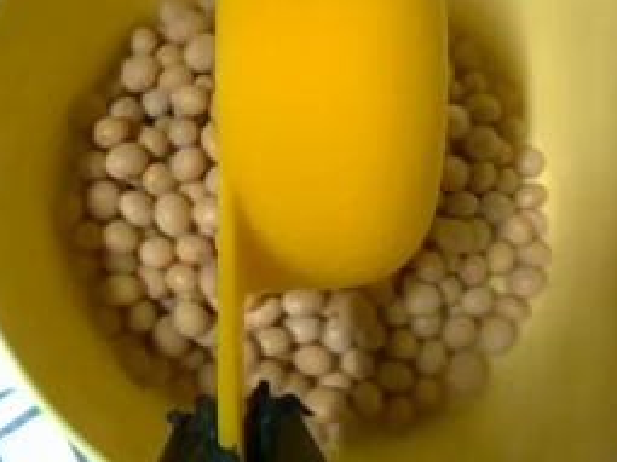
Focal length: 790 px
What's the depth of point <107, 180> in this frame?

Approx. 14.3 cm.

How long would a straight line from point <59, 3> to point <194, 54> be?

Approx. 2.9 cm.

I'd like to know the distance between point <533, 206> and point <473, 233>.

Approx. 1.3 cm.

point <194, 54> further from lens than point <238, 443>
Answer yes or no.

Yes.

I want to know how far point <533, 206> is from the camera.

Approx. 15.7 cm.

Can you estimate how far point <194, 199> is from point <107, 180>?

Approx. 1.7 cm.

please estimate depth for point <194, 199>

Approx. 14.4 cm.

